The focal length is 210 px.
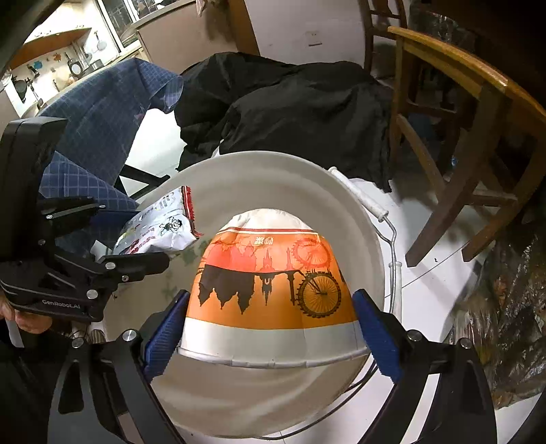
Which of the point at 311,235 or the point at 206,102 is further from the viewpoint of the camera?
the point at 206,102

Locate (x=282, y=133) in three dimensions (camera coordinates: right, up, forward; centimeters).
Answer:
(2.7, 29.0, 55.9)

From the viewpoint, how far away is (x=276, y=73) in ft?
2.53

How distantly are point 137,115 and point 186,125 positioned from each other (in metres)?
0.61

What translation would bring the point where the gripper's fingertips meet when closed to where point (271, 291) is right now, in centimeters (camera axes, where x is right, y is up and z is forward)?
(-0.2, 0.9, -2.8)

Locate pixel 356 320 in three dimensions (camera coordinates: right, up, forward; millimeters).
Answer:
(42, -44, 94)

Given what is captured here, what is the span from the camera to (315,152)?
577 mm

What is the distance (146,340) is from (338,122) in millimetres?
662

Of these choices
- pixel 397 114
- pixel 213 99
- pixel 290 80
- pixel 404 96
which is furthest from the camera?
pixel 213 99

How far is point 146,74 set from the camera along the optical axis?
15.29 inches

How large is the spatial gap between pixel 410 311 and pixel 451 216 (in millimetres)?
242

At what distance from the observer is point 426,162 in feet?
1.00

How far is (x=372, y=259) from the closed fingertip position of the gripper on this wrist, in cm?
7.6

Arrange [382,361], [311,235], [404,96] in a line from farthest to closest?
1. [404,96]
2. [311,235]
3. [382,361]

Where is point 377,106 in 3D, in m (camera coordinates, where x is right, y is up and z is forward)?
(0.310, 0.379, 0.485)

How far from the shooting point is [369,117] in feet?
1.65

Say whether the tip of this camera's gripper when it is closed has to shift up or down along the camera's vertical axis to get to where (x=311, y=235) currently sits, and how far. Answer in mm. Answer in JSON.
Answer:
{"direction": "up", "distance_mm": 36}

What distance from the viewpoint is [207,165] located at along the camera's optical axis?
0.657 ft

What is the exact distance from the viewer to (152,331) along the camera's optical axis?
7.1 centimetres

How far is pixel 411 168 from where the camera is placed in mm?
550

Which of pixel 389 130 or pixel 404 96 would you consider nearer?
pixel 404 96

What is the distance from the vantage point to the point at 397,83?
1.049 ft

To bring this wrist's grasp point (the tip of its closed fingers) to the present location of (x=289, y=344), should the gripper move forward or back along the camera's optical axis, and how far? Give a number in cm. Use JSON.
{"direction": "back", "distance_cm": 4.5}

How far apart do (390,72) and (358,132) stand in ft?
3.45

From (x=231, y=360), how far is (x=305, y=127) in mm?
599

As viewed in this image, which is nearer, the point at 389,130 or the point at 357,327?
the point at 357,327
